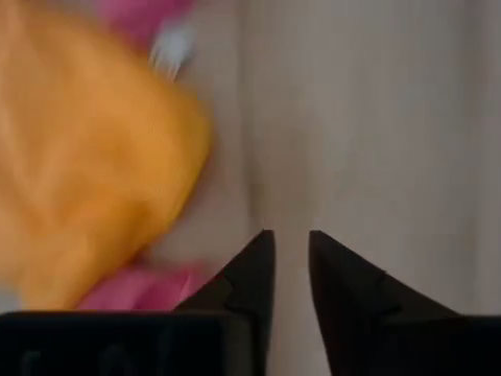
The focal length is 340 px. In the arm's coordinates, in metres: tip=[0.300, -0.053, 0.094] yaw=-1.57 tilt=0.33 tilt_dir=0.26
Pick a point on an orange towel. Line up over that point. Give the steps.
Orange towel: at (70, 137)
Where the gripper would land: (298, 217)
Gap right in the picture ≈ -0.129 m
Gap up in the picture ≈ 0.047 m
Picture right, in the arm's axes = (cos(yaw), sin(yaw)) = (cos(-1.57), sin(-1.57)) = (0.001, -1.000)
Picture up, in the arm's axes = (-sin(yaw), cos(yaw)) = (1.000, 0.001)
Move = gap right × picture right + gap up × picture up = -0.129 × (0.001, -1.000) + 0.047 × (1.000, 0.001) = (0.047, 0.129) m
Goal = tip + move = (0.300, -0.053) + (0.047, 0.129) = (0.347, 0.076) m
Length of the move = √(0.047² + 0.129²) = 0.137 m
Lined up before moving (within 0.02 m)? 0.137 ≥ 0.02, so no
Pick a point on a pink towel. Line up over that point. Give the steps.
Pink towel: at (142, 288)
Where the gripper would land: (298, 217)
Gap right in the picture ≈ -0.094 m
Gap up in the picture ≈ -0.043 m
Picture right, in the arm's axes = (cos(yaw), sin(yaw)) = (cos(-1.57), sin(-1.57)) = (0.001, -1.000)
Picture up, in the arm's axes = (-sin(yaw), cos(yaw)) = (1.000, 0.001)
Move = gap right × picture right + gap up × picture up = -0.094 × (0.001, -1.000) + (-0.043) × (1.000, 0.001) = (-0.043, 0.094) m
Goal = tip + move = (0.300, -0.053) + (-0.043, 0.094) = (0.257, 0.041) m
Length of the move = √((-0.043)² + 0.094²) = 0.103 m
Lined up before moving (within 0.02 m)? 0.103 ≥ 0.02, so no
